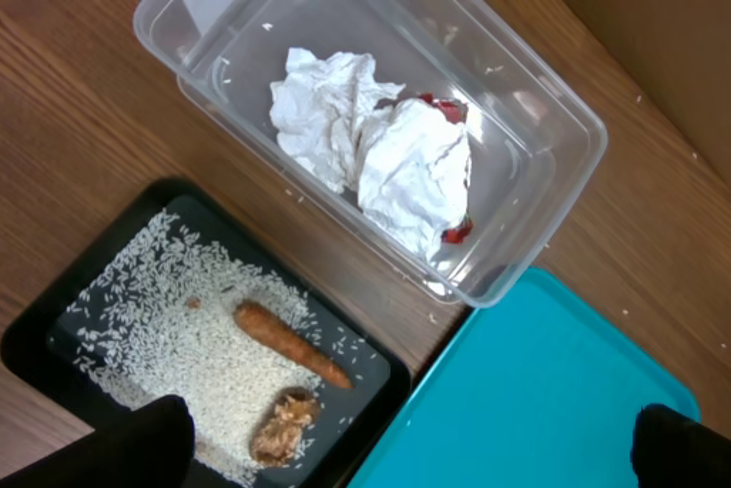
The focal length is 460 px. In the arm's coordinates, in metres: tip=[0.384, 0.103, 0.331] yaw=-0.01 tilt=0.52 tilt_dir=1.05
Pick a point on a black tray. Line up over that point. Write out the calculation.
Black tray: pixel (37, 341)
Spot straight below the gripper: (312, 292)
Offset right in the image ≈ -0.214 m
Offset up in the image ≈ -0.037 m
Image right, in the arm's axes = (cos(yaw), sin(yaw)) = (cos(-0.01), sin(-0.01)) = (1.000, -0.010)
Image up, in the arm's axes = (-sin(yaw), cos(yaw)) = (0.010, 1.000)
Move = offset right * image right + offset up * image up = -0.214 * (1.000, -0.010) + (-0.037) * (0.010, 1.000) = (-0.214, -0.035) m
Target = tip + move = (0.384, 0.103) + (-0.214, -0.035) = (0.170, 0.068) m
Length of the move = sqrt((-0.214)^2 + (-0.035)^2) = 0.217 m
Lined up already (within 0.02 m)? 0.217 >= 0.02, so no
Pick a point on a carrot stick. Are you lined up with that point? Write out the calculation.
Carrot stick: pixel (260, 323)
Spot straight below the gripper: (312, 292)
Offset right in the image ≈ -0.045 m
Offset up in the image ≈ -0.023 m
Image right, in the arm's axes = (cos(yaw), sin(yaw)) = (cos(-0.01), sin(-0.01)) = (1.000, -0.010)
Image up, in the arm's axes = (-sin(yaw), cos(yaw)) = (0.010, 1.000)
Move = offset right * image right + offset up * image up = -0.045 * (1.000, -0.010) + (-0.023) * (0.010, 1.000) = (-0.045, -0.023) m
Target = tip + move = (0.384, 0.103) + (-0.045, -0.023) = (0.339, 0.080) m
Length of the move = sqrt((-0.045)^2 + (-0.023)^2) = 0.051 m
Lined up (within 0.02 m)? 0.051 >= 0.02, so no
